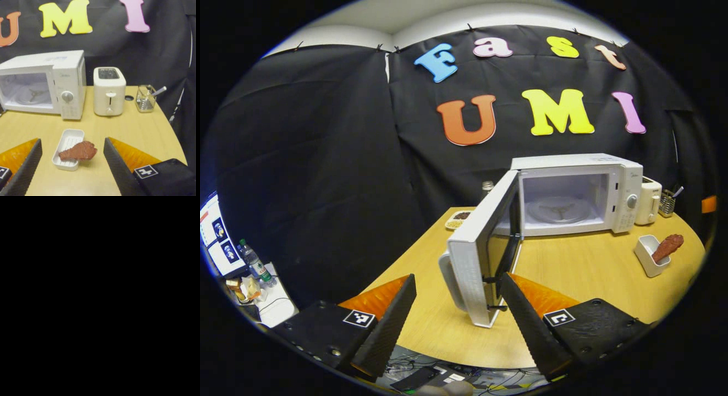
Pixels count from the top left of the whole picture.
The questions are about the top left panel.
[INFO] closer to camera (the wooden table located at column 68, row 183 vs the white toaster located at column 109, row 90): wooden table
[INFO] closer to camera (the surface at column 149, row 69 vs the small white tray located at column 67, row 145): small white tray located at column 67, row 145
[INFO] closer to camera (the surface at column 92, row 8 vs the surface at column 174, row 85): surface at column 92, row 8
[INFO] closer to camera (the surface at column 109, row 133 vs the surface at column 42, row 1): surface at column 109, row 133
[INFO] camera-to-surface at column 0, row 81 distance (centimeters): 46.5
[INFO] the surface at column 82, row 122 distance from viewpoint (centimeters): 50.2
[INFO] estimated 3D distance, the surface at column 42, row 1 to the wooden table located at column 68, row 183 (centimeters): 112.9
